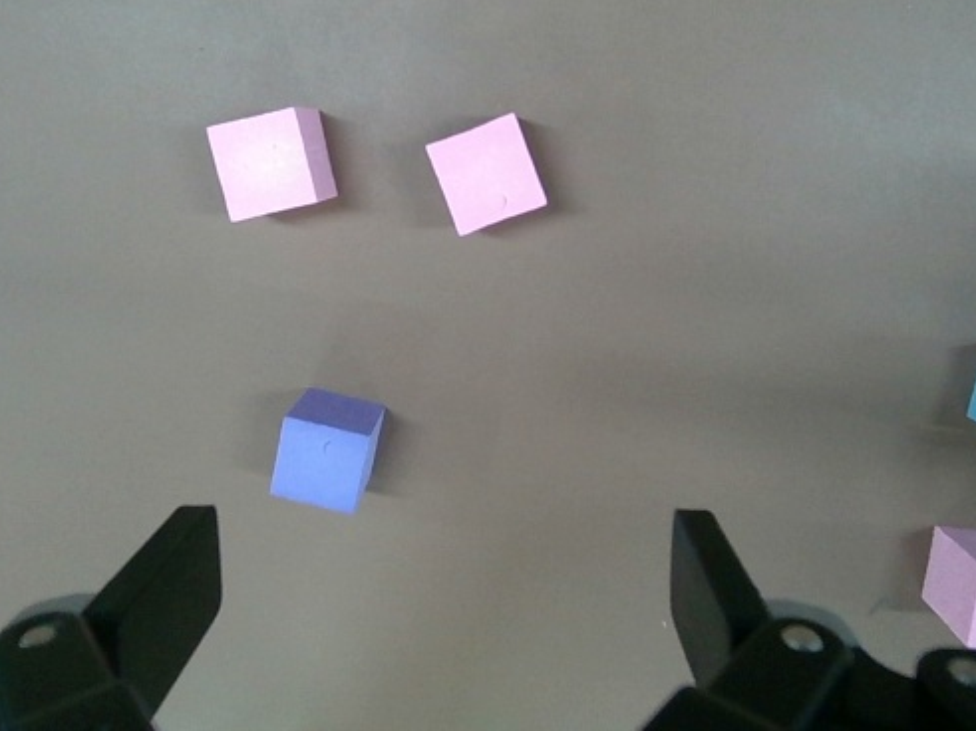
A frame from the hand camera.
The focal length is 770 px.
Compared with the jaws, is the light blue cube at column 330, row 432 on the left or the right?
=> left
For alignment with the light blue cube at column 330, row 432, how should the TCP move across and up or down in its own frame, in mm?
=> left by 101 mm / down by 84 mm
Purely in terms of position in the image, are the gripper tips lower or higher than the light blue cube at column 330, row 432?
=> lower
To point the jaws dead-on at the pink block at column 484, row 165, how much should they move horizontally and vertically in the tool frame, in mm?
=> right by 4 mm / up by 95 mm
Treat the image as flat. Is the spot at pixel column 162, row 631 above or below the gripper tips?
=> below
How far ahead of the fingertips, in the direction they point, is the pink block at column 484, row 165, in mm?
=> around 336 mm
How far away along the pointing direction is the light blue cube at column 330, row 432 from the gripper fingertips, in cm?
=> around 35.3 cm
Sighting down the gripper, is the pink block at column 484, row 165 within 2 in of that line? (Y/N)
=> N
